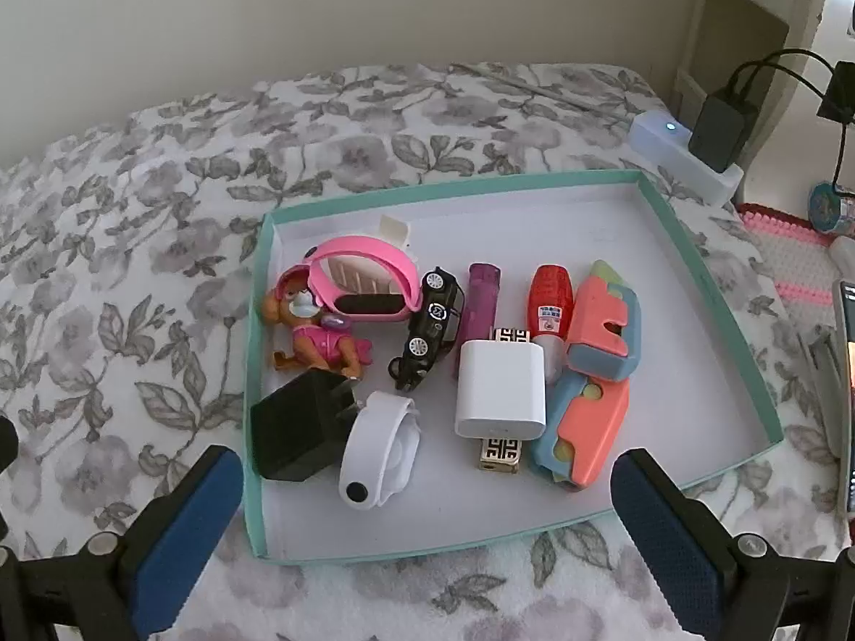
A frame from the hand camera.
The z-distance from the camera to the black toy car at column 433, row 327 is 24 centimeters.
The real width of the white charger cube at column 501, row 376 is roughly 4 centimeters.
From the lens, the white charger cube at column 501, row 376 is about 20 centimeters away.
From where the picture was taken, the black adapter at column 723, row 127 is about 28 centimeters away.
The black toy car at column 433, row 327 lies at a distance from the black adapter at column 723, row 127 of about 30 centimeters.
